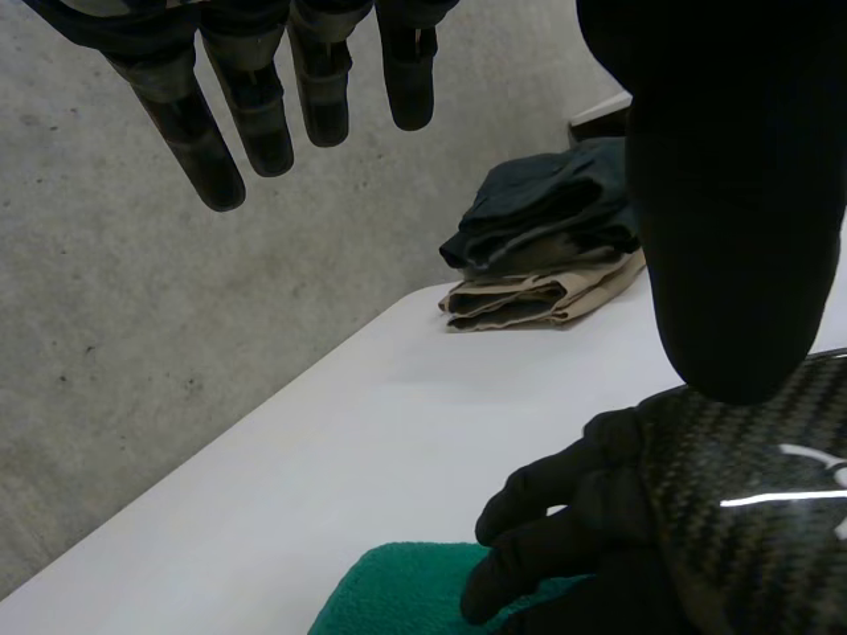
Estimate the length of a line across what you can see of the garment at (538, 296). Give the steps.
Actual size ~ 21.9 cm
Opposite edges: (450, 317), (637, 274)
Size in the image = sqrt((637 - 450)**2 + (317 - 274)**2) = 192 px
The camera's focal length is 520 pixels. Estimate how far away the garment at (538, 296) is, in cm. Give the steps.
Depth = focal length * actual size / size in the image = 520 * 21.9 / 192 = 59.3 cm
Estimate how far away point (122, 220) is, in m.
0.592
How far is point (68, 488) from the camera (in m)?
0.527
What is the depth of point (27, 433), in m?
0.506
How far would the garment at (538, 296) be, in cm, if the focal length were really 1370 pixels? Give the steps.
Depth = focal length * actual size / size in the image = 1370 * 21.9 / 192 = 156.3 cm
